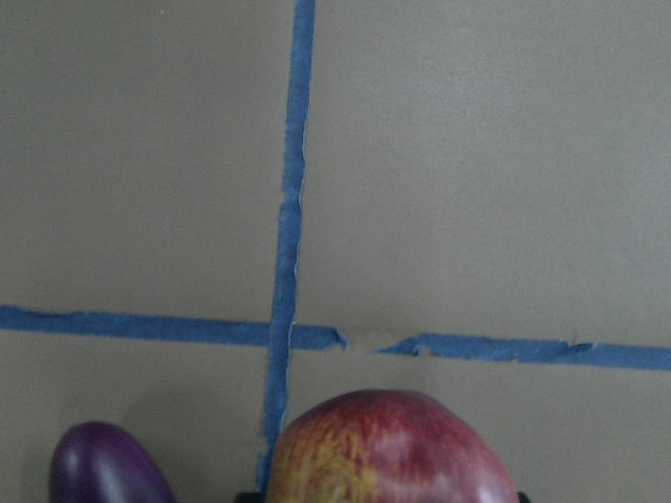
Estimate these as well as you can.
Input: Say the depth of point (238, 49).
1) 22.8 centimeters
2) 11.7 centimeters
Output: 1
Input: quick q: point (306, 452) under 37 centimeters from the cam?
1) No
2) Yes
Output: 2
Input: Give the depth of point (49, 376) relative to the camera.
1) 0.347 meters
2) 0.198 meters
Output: 2
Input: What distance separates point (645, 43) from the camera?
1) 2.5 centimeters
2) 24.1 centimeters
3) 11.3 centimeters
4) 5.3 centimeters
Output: 2
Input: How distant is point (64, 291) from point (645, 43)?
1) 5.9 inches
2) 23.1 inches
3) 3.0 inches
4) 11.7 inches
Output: 4
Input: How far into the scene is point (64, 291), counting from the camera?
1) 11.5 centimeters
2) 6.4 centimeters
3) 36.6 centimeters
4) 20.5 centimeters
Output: 4
